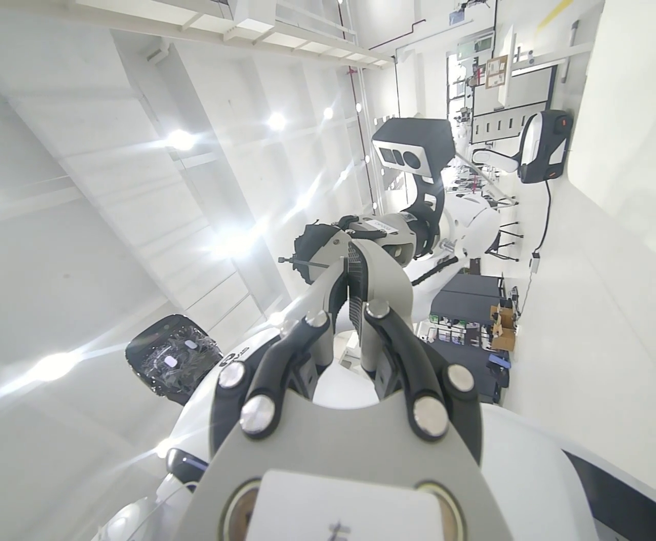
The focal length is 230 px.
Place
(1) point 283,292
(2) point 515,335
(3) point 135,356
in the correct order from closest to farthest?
(3) point 135,356
(2) point 515,335
(1) point 283,292

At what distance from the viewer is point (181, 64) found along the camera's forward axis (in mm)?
3654

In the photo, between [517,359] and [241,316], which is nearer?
[517,359]

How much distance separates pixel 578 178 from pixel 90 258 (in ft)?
15.320

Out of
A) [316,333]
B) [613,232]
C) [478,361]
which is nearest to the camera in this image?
[316,333]

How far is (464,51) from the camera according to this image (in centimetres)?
539.4

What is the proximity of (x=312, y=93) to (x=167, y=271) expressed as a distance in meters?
5.159

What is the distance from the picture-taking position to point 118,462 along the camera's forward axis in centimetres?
330.5

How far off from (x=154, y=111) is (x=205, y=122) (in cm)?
70.6

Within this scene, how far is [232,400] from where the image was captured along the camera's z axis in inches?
2.61

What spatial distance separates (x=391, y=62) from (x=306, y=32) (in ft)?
8.516

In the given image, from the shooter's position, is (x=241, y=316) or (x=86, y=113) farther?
(x=241, y=316)

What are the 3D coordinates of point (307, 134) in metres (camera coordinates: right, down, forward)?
(-1.010, -2.963, 5.684)

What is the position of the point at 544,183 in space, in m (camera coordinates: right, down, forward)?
(2.505, -0.892, 2.916)

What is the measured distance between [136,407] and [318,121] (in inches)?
266.36

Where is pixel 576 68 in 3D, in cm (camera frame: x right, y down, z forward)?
(213.5, -172.0, 212.5)

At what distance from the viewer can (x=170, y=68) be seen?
375.9cm

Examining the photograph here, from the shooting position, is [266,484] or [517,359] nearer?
[266,484]

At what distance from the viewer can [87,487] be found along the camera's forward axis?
3.044 m

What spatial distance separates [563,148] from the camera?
2.238 metres

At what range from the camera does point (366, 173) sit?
786.9 centimetres

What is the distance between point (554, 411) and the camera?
2.220 metres

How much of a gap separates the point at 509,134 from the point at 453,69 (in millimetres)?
3961
